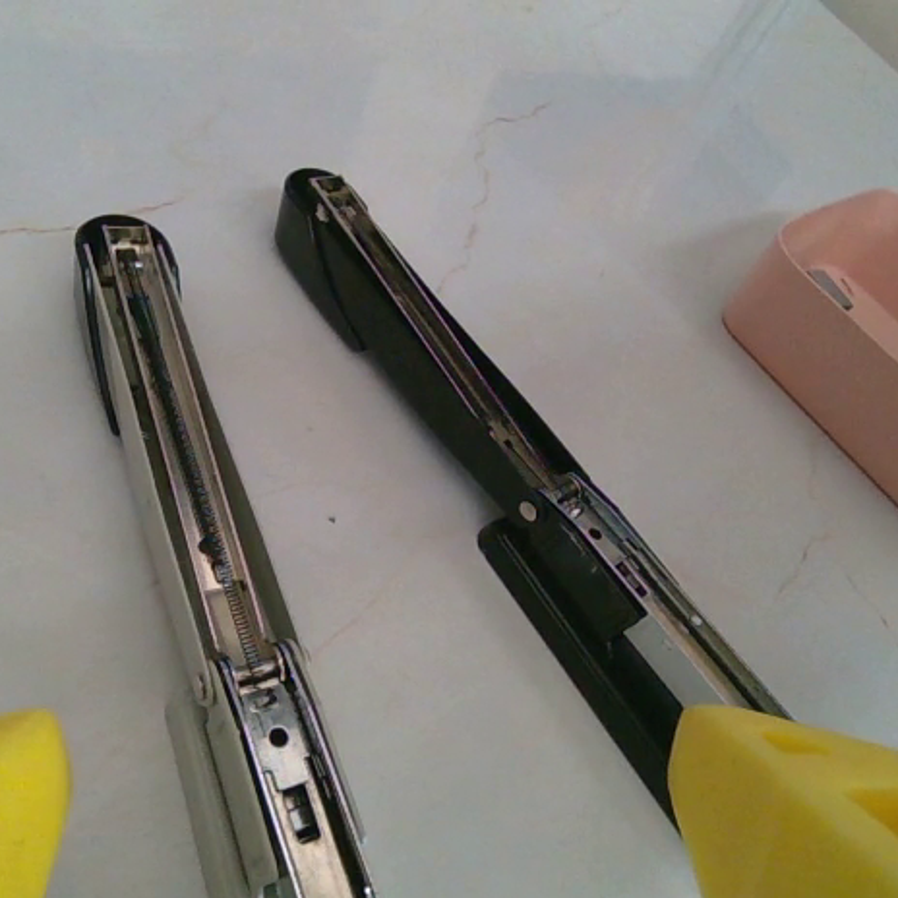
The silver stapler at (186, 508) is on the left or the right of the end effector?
Going by the photo, left.
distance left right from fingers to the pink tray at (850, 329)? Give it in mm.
Should be 183mm to the right.
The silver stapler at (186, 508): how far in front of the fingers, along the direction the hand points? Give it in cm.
It's 9.0cm.
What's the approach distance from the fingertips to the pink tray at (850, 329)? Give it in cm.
21.1cm or so.
